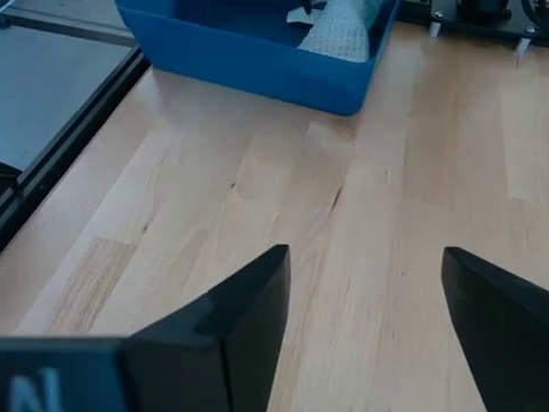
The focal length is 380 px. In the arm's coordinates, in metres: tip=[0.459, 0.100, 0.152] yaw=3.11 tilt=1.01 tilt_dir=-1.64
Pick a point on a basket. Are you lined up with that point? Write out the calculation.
Basket: pixel (258, 52)
Going straight down, the gripper lands at: (329, 388)
Gap right in the image: about -0.067 m
Gap up in the image: about 0.266 m
Image right, in the arm's axes = (cos(yaw), sin(yaw)) = (cos(3.11), sin(3.11)) = (-1.000, 0.032)
Image up, in the arm's axes = (-sin(yaw), cos(yaw)) = (-0.032, -1.000)
Move = gap right * image right + gap up * image up = -0.067 * (-1.000, 0.032) + 0.266 * (-0.032, -1.000) = (0.058, -0.268) m
Goal = tip + move = (0.459, 0.100) + (0.058, -0.268) = (0.517, -0.168) m
Length of the move = sqrt(0.058^2 + (-0.268)^2) = 0.274 m
Lined up (within 0.02 m)? 0.274 >= 0.02, so no
